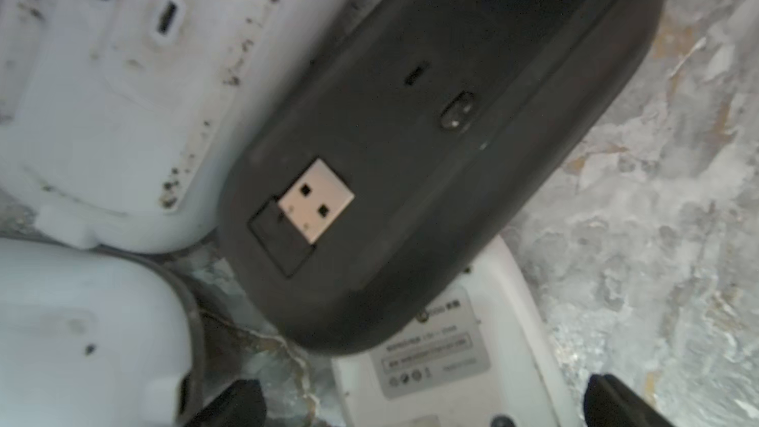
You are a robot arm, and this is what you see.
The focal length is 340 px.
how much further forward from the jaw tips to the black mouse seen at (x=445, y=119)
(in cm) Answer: 0.8 centimetres from the fingertips.
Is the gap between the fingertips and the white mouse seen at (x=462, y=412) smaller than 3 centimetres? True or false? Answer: True
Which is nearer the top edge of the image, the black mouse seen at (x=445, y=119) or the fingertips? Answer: The black mouse seen at (x=445, y=119) is closer to the top edge than the fingertips.
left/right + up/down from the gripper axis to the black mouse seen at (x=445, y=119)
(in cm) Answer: Move 0.4 centimetres to the right and 6.9 centimetres up.
